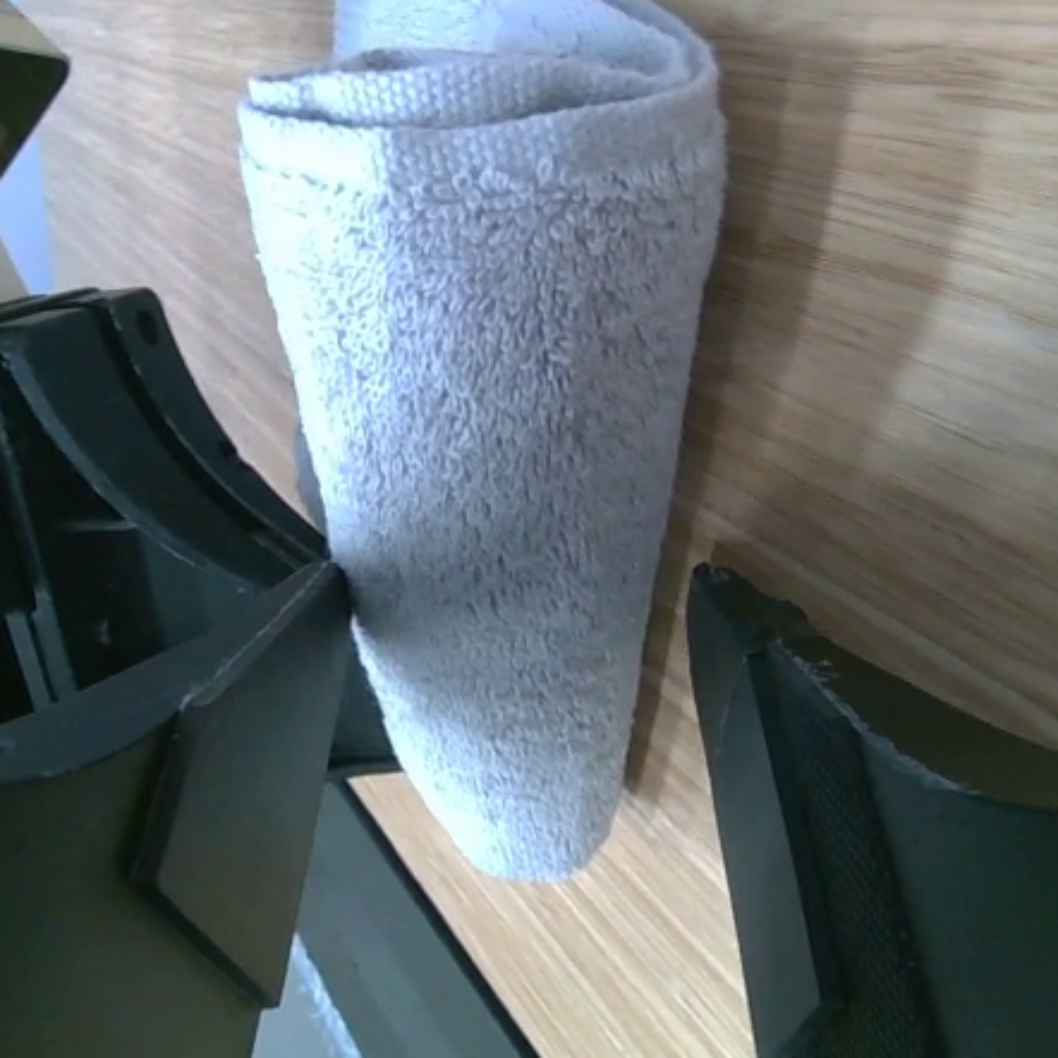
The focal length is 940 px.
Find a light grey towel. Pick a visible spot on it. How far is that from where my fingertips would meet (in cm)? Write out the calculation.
Where the fingertips would meet: at (515, 596), depth ≈ 14.9 cm
Light grey towel: at (484, 195), depth ≈ 10.1 cm
Ahead = object depth − fingertip depth = 10.1 − 14.9 = -4.8 cm
Right of the fingertips ≈ -0.2 cm
Down from the fingertips ≈ -4.9 cm
Straight-line distance = √(ahead² + right² + down²) = √((-4.8)² + (-0.2)² + (-4.9)²) = 6.9 cm
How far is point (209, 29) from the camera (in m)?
0.297
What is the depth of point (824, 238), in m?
0.123
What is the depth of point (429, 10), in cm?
16.3
